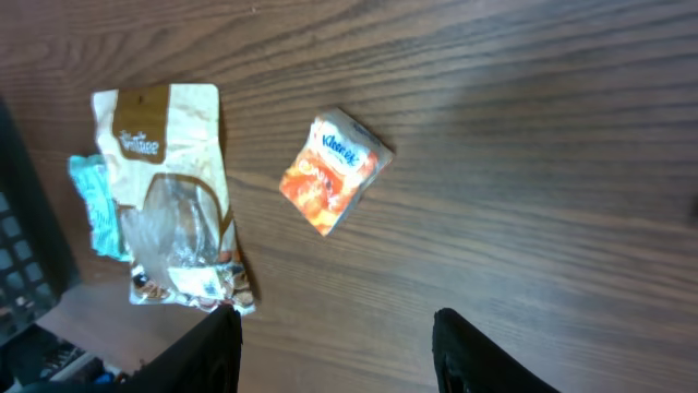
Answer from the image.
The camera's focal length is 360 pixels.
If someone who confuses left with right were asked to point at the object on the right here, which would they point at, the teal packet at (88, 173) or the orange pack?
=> the teal packet
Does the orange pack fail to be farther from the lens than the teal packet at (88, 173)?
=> yes
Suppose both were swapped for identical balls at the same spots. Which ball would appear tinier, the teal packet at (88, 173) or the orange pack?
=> the teal packet
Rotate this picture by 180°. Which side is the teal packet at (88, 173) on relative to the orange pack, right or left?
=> right
